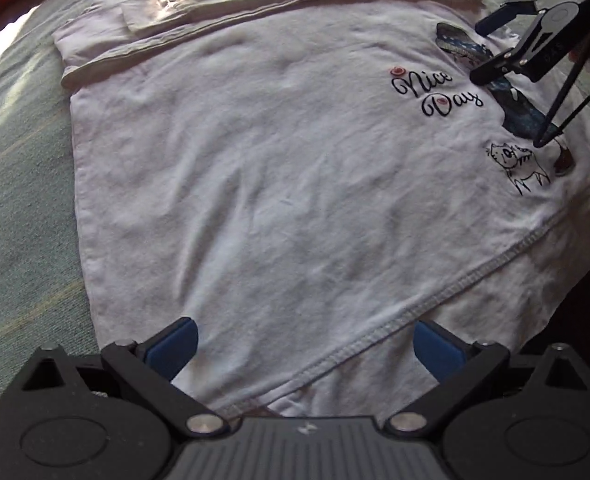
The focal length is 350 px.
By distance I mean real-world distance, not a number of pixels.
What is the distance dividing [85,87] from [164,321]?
0.198 m

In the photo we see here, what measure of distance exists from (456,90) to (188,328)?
0.247m

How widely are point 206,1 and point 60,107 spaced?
0.164 meters

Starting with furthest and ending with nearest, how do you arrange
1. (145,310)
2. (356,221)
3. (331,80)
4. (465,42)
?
(465,42)
(331,80)
(356,221)
(145,310)

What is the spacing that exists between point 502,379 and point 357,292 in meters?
0.099

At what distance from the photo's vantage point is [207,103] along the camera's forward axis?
0.214 meters

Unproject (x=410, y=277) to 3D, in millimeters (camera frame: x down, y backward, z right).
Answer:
(20, -173, 60)

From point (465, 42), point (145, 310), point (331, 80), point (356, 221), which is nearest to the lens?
point (145, 310)

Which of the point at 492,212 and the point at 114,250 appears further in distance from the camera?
the point at 492,212

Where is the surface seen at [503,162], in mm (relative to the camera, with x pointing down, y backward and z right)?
(-54, -206, 145)

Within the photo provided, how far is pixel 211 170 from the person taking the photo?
19.3 cm

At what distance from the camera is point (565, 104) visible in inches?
9.79

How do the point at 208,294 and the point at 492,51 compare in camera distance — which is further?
the point at 492,51

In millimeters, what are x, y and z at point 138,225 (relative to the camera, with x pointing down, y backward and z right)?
(-8, -178, -86)

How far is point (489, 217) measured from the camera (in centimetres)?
18.9

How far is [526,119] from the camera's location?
0.230 m

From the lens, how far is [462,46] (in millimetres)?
258

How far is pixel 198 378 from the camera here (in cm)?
14.8

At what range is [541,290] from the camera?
0.178m

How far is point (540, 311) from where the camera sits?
174mm

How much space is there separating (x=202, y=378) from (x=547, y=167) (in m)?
0.276

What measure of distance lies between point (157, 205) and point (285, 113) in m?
0.099

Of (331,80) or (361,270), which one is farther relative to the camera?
(331,80)
